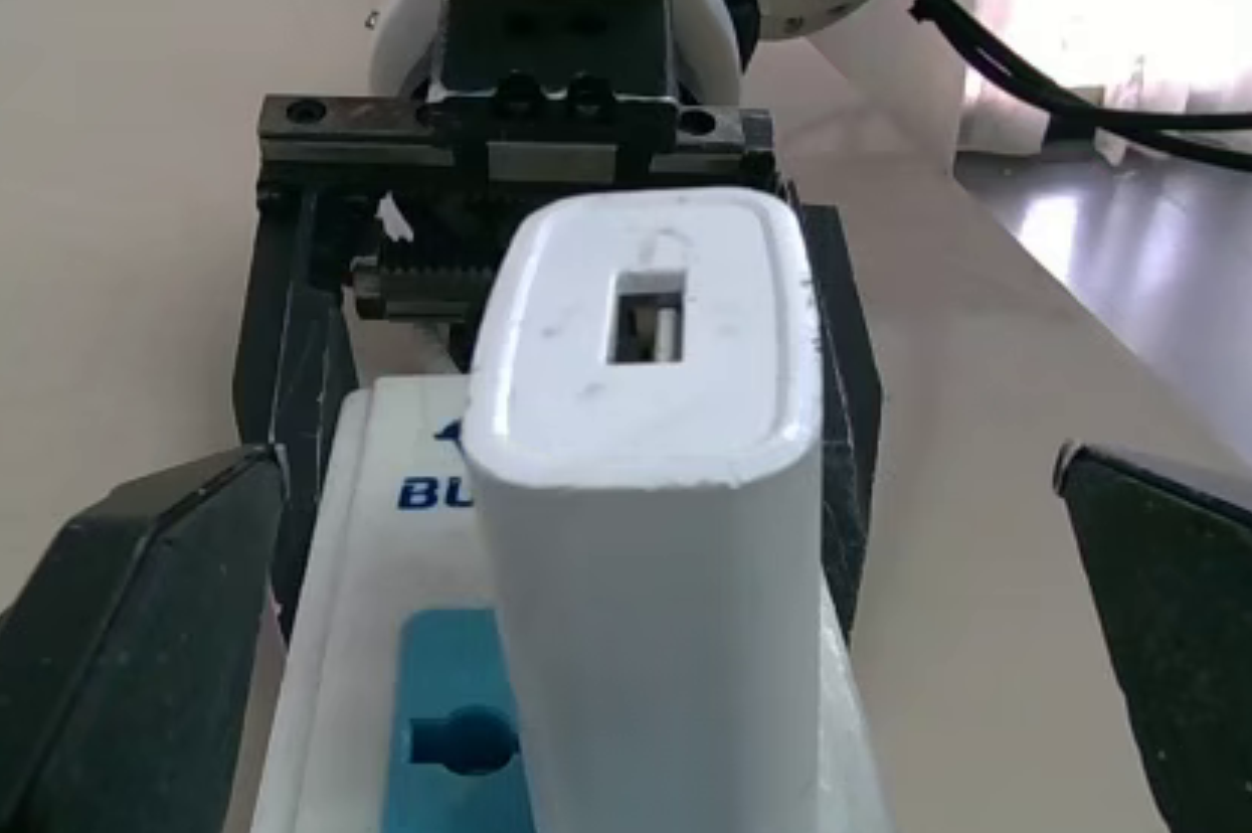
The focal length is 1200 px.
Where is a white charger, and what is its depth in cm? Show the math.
Position in the image: (653, 544)
Endpoints: (490, 555), (819, 555)
Span in the image = 819 − 490 = 329 px
True span ≈ 2.3 cm
Depth = focal length × true span ÷ span in the image = 1200 × 2.3 ÷ 329 = 8.4 cm
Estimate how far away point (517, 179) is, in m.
0.180
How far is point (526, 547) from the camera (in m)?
0.079
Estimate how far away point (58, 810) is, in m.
0.061
